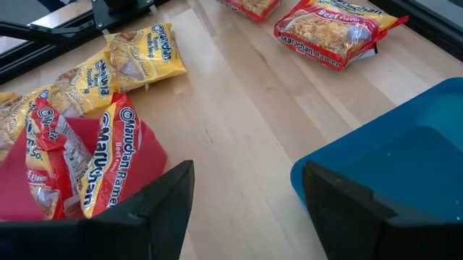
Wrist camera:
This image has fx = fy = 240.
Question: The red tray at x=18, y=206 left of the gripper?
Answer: yes

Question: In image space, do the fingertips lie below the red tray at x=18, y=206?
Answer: no

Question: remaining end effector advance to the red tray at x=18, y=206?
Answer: 127 millimetres

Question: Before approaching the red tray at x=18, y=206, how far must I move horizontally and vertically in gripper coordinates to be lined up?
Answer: 258 millimetres left, 122 millimetres down

